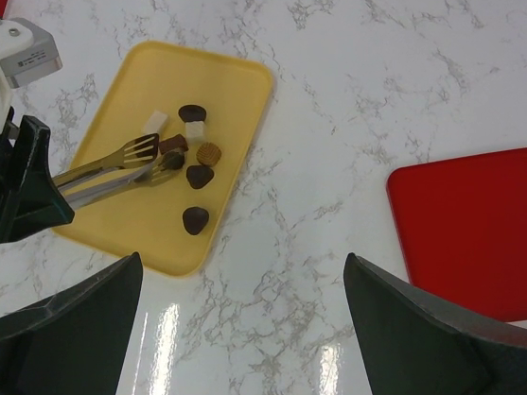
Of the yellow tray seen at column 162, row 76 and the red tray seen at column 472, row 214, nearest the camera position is the red tray.
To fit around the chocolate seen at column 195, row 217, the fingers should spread 3.0 centimeters.
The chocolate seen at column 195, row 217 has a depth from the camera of 43.0 centimeters.
